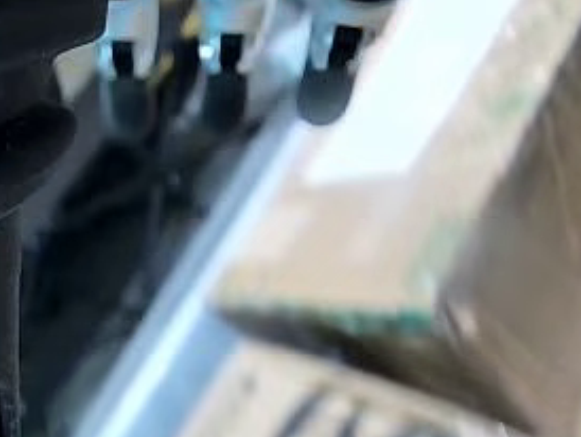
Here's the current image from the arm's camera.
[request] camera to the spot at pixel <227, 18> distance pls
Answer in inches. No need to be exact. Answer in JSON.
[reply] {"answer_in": 6}
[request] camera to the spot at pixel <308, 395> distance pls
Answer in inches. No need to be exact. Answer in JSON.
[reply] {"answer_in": 9}
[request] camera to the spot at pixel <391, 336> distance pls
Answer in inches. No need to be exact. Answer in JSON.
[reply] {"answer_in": 9}
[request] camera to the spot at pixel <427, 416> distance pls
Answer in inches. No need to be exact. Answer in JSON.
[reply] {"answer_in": 8}
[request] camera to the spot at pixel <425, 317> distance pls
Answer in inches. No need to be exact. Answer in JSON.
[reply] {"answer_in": 8}
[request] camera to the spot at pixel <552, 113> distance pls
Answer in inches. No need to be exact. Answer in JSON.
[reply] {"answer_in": 9}
